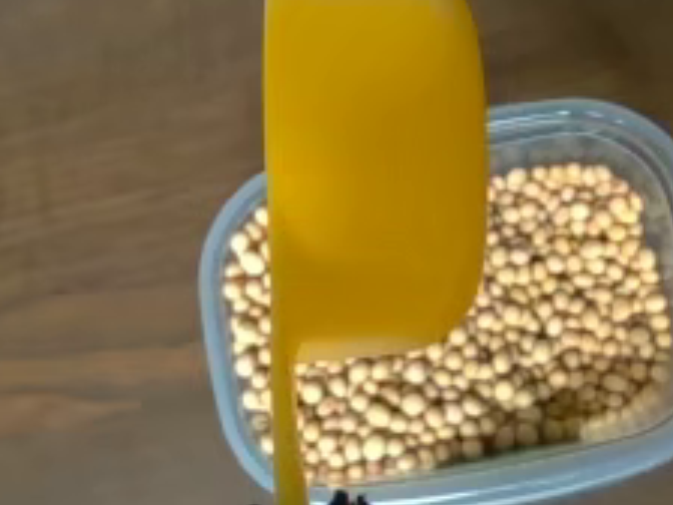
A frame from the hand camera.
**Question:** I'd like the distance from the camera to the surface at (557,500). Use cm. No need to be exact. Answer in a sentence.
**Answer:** Relative to the camera, the surface at (557,500) sits at a depth of 36 cm.

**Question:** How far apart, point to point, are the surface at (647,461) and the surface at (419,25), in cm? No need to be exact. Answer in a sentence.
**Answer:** The segment joining the surface at (647,461) and the surface at (419,25) has a length of 21 cm.

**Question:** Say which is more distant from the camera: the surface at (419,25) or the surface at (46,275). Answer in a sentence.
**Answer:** Looking at the surface at (419,25) and the surface at (46,275), the one further back is the surface at (46,275).

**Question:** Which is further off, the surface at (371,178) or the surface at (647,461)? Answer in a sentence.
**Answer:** Between the surface at (371,178) and the surface at (647,461), the greater distance from the camera belongs to the surface at (647,461).

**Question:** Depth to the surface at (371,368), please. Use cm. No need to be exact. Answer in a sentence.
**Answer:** The surface at (371,368) lies at roughly 31 cm from the camera.

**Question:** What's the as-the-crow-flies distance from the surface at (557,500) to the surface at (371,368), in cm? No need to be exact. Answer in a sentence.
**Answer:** The surface at (557,500) and the surface at (371,368) sit about 10 cm from each other.

